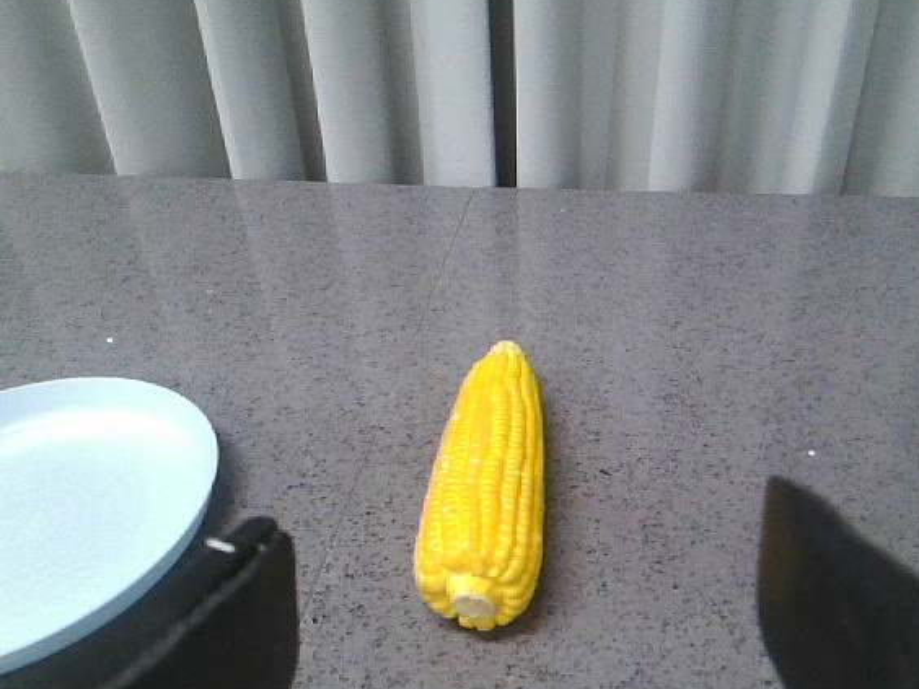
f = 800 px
(1) Exceeds 1 inch in width: the corn?
Solution: yes
(2) Pick the farther one: the corn or the plate.
Solution: The farther one is the plate.
